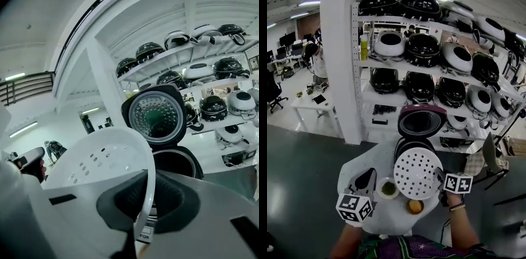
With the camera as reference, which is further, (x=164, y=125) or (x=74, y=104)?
(x=74, y=104)

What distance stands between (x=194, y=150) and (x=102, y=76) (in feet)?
5.381

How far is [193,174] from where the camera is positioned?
19.2cm

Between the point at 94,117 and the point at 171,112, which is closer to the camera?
the point at 171,112

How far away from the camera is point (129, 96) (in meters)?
1.076

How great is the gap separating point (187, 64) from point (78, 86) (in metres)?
3.225

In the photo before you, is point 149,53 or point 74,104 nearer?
point 149,53

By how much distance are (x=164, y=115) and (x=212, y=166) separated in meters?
1.413

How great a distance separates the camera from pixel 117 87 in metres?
1.084

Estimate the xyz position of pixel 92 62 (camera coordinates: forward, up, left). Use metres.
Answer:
(1.019, 0.933, 0.573)

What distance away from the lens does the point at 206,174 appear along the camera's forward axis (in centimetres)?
82.4

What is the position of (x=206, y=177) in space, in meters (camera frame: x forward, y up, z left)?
(0.790, -0.720, -1.058)

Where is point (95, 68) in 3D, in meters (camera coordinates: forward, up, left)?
(1.028, 0.815, 0.500)

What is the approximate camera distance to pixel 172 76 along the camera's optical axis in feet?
2.334

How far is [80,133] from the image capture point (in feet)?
13.929

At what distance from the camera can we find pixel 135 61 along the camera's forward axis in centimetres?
89.5

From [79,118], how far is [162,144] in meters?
4.863

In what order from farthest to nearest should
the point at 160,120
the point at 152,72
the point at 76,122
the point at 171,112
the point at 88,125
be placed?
the point at 88,125
the point at 76,122
the point at 152,72
the point at 160,120
the point at 171,112

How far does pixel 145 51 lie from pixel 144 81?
30.55 inches

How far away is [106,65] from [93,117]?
579.0 cm

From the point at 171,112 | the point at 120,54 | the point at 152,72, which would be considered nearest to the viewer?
the point at 171,112

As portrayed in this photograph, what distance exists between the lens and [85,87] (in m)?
3.011

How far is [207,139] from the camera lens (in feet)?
3.217
